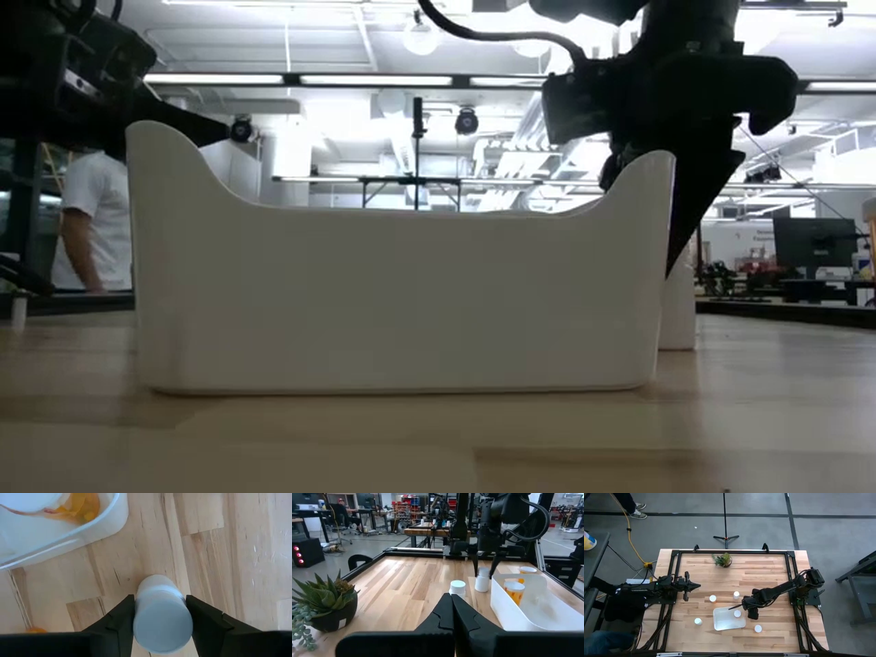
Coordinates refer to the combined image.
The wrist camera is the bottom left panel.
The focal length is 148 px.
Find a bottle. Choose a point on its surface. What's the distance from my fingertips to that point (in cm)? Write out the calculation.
Where the fingertips would meet: pixel (162, 600), depth: about 10.9 cm
Bottle: pixel (163, 612), depth: about 8.1 cm
Ahead = object depth - fingertip depth = 8.1 - 10.9 = -2.8 cm
Right of the fingertips: about -0.2 cm
Down from the fingertips: about 0.2 cm
Total distance = sqrt(ahead^2 + right^2 + down^2) = sqrt((-2.8)^2 + (-0.2)^2 + 0.2^2) = 2.8 cm
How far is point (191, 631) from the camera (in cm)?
8.2
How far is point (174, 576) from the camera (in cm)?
14.9
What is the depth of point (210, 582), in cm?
15.0
